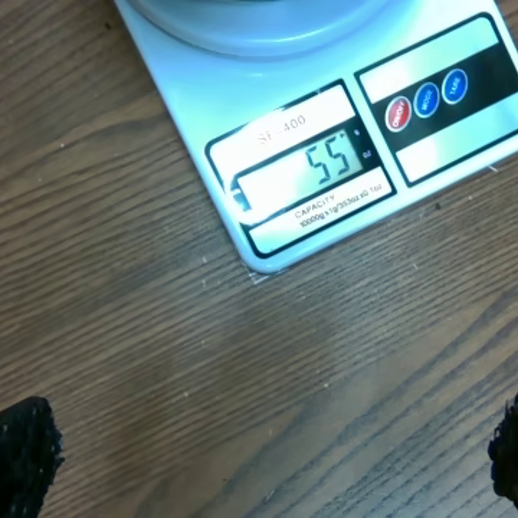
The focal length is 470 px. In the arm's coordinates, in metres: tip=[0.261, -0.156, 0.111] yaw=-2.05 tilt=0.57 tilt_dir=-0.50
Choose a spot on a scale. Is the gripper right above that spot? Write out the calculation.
Scale: at (347, 101)
Where the gripper would land: (280, 363)
Error right in the picture ≈ 0.028 m
Error up in the picture ≈ 0.115 m
Picture right, in the arm's axes = (cos(yaw), sin(yaw)) = (cos(-2.05), sin(-2.05)) = (-0.461, -0.887)
Picture up, in the arm's axes = (-sin(yaw), cos(yaw)) = (0.887, -0.461)
Move = error right · picture right + error up · picture up = 0.028 · (-0.461, -0.887) + 0.115 · (0.887, -0.461) = (0.089, -0.078) m
Goal = tip + move = (0.261, -0.156) + (0.089, -0.078) = (0.350, -0.234) m
Distance to move = √(0.089² + (-0.078)²) = 0.118 m
Lined up (within 0.02 m)? 0.118 ≥ 0.02, so no
